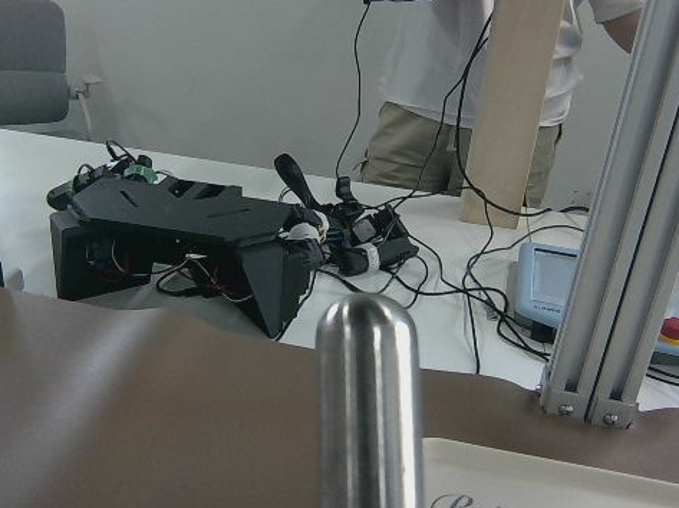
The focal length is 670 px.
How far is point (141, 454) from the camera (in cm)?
44.2
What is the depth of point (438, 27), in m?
1.341
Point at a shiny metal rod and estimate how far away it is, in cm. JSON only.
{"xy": [365, 335], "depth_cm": 13.1}
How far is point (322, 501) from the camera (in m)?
0.130
